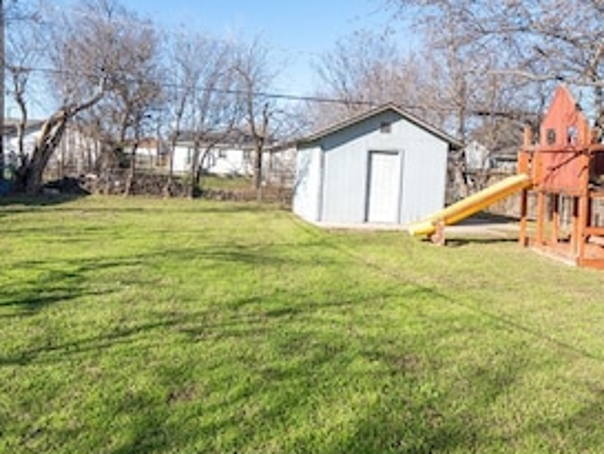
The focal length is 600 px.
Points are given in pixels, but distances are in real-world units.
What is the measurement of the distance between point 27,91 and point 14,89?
1.33 m

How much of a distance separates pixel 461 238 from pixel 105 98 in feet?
49.3

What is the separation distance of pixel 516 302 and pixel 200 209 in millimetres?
12083

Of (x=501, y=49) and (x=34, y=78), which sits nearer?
(x=501, y=49)

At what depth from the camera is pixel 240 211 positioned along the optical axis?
17716 mm

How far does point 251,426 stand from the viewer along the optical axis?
3.41 metres

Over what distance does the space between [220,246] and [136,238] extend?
5.67 feet

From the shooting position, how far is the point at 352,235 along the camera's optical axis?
42.4 feet

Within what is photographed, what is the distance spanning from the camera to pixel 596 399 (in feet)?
13.8

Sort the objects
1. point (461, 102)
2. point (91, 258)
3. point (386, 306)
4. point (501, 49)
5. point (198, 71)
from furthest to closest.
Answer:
point (198, 71)
point (461, 102)
point (501, 49)
point (91, 258)
point (386, 306)

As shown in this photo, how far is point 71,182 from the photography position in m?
21.6

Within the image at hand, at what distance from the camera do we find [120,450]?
9.97 ft

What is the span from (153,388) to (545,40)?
36.7ft

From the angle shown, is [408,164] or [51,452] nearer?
[51,452]

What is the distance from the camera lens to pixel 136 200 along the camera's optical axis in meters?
19.5

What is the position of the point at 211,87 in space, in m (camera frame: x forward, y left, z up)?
(24.32, 3.88, 5.89)

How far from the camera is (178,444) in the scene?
10.3ft

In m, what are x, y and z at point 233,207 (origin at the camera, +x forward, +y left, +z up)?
(19.12, 2.29, 0.69)

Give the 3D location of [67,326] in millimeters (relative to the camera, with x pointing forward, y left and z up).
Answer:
(4970, 2001, -830)

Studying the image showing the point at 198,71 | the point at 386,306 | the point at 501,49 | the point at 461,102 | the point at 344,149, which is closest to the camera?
the point at 386,306

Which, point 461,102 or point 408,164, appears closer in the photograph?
point 408,164

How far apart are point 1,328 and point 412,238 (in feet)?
30.6

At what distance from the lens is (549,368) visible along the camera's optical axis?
4755 mm
